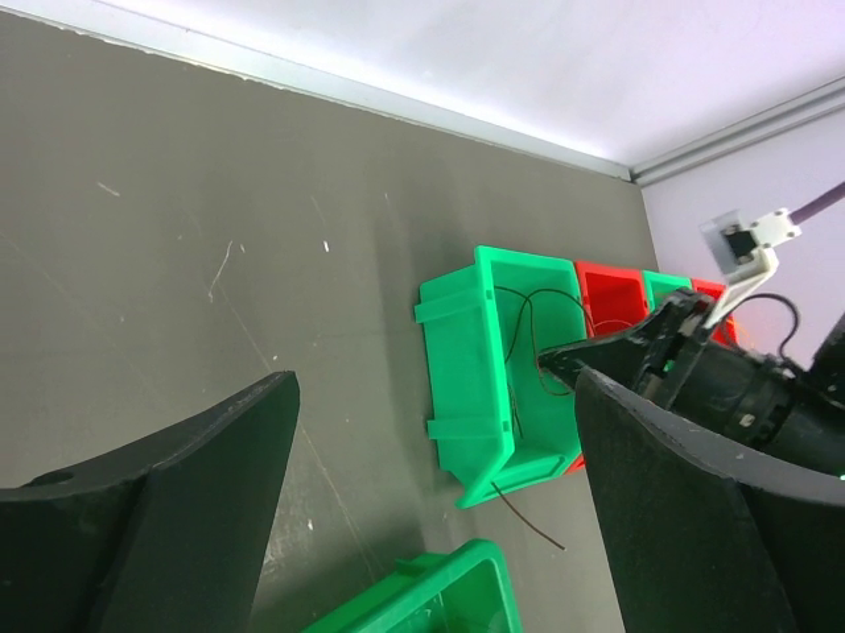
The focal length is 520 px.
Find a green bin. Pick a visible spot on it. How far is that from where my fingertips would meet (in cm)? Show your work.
Where the fingertips would meet: at (432, 383), depth ≈ 14.9 cm
Green bin: at (462, 315), depth ≈ 37.2 cm
Ahead = object depth − fingertip depth = 37.2 − 14.9 = 22.3 cm
Right of the fingertips ≈ 2.3 cm
Down from the fingertips ≈ -2.0 cm
Distance = √(ahead² + right² + down²) = √(22.3² + 2.3² + (-2.0)²) = 22.5 cm
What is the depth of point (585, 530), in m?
0.50
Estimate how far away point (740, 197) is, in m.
0.70
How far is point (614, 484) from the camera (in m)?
0.11
